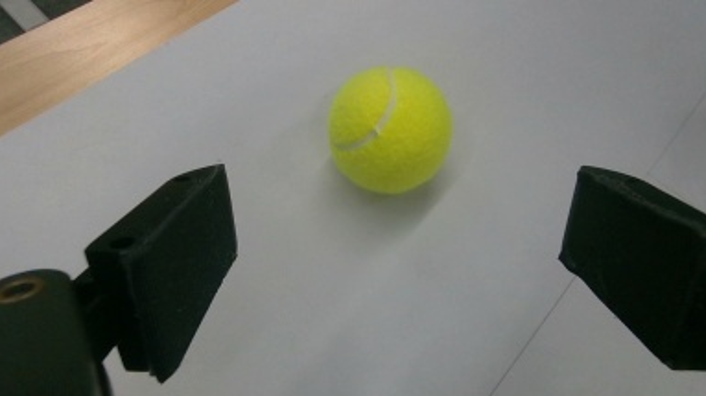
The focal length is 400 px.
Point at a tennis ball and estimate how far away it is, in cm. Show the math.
Pixel: (389, 118)
Edge pixels: (389, 69), (389, 192)
Apparent span = 192 - 69 = 123 px
True span ≈ 6.0 cm
Distance from the camera = focal length * true span / apparent span = 400 * 6.0 / 123 = 19.5 cm
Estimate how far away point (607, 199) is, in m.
0.09
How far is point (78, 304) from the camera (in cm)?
6.2
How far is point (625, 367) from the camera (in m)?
0.20
